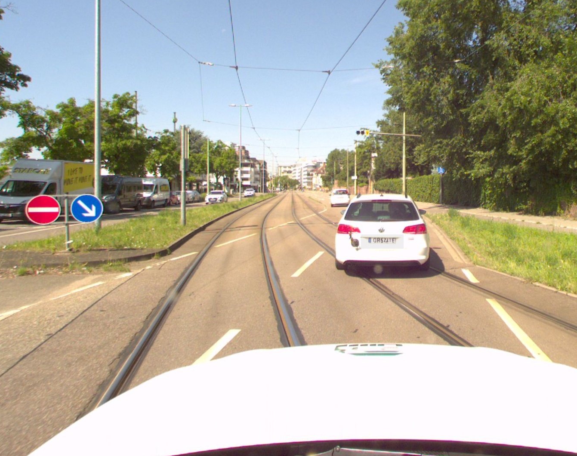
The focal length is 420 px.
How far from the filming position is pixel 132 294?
273 inches

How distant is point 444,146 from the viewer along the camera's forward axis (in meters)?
24.5

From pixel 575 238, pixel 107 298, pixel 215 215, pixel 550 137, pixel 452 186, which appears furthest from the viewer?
pixel 452 186

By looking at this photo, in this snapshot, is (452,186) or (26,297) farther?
(452,186)

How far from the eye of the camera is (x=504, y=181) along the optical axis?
2163cm

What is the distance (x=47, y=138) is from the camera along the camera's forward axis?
29596 millimetres

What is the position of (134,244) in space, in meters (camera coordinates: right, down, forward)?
(-3.65, 0.33, 11.22)

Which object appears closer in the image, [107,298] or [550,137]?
[107,298]

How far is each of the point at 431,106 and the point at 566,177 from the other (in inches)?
337

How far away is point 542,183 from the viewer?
1838cm

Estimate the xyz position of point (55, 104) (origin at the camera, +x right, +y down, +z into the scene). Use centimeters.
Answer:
(-1351, -737, 2715)

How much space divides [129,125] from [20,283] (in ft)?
100

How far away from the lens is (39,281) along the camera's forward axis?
26.6 ft

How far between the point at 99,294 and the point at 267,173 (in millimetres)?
68573

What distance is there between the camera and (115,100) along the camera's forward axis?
35834 millimetres

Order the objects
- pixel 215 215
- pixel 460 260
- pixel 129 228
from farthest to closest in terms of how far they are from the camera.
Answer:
pixel 215 215
pixel 129 228
pixel 460 260

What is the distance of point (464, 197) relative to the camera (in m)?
28.4

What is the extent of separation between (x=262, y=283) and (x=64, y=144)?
26331 millimetres

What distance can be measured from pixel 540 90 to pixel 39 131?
29.5 m

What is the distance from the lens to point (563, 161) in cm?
1688

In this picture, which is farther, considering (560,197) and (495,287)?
(560,197)

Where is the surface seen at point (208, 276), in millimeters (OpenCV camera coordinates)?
(-1351, 837, 8067)

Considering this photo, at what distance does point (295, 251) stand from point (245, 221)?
10713 millimetres
